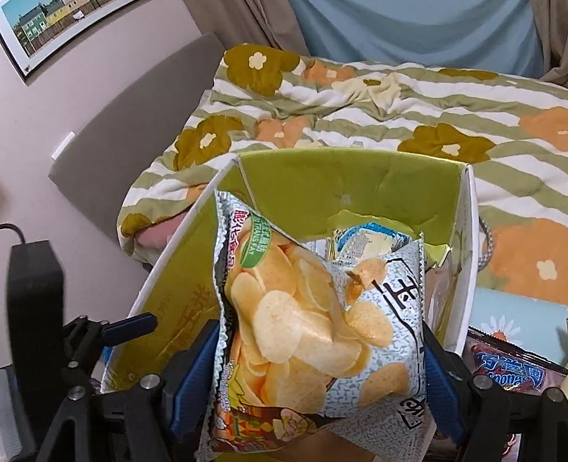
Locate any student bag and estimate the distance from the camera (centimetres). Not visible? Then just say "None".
None
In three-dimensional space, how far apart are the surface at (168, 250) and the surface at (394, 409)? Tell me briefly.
approx 22.3 centimetres
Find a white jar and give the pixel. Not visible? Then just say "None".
None
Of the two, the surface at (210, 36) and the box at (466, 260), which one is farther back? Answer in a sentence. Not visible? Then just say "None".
The surface at (210, 36) is the farther one.
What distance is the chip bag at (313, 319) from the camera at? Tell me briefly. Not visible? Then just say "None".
Depth: 8.2 centimetres.
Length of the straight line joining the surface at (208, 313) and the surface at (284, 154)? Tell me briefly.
Straight line: 18.8 centimetres.
